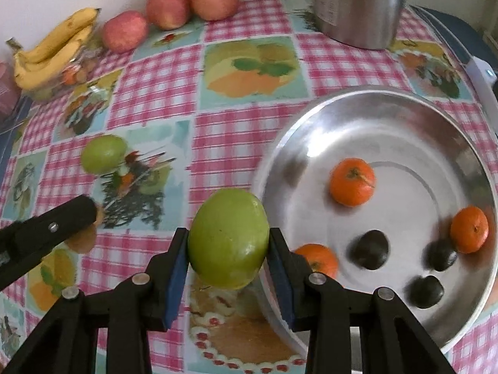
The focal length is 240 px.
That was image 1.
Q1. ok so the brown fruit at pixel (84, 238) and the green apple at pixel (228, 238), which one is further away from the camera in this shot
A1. the brown fruit

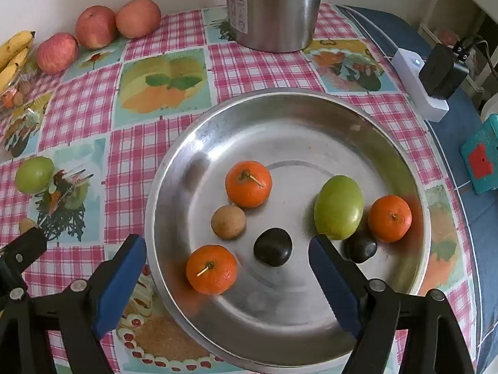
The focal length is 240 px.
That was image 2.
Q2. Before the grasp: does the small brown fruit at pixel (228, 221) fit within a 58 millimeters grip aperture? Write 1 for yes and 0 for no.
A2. 1

